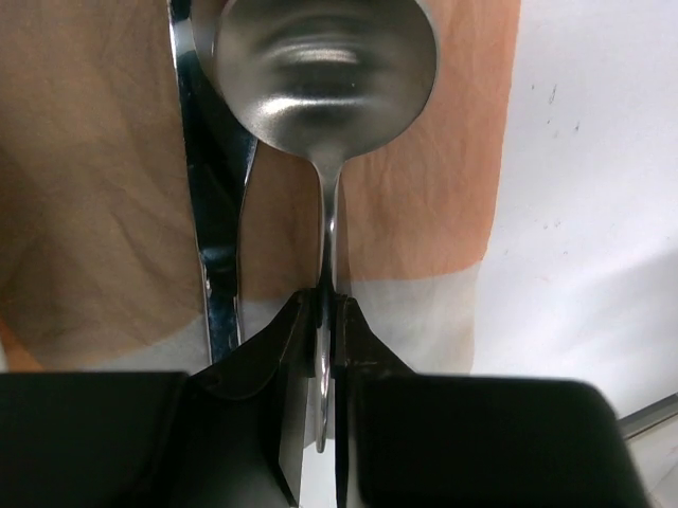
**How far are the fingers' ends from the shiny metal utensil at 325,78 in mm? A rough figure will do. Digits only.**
79

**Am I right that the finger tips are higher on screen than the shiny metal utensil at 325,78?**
no

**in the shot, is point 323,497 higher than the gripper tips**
no

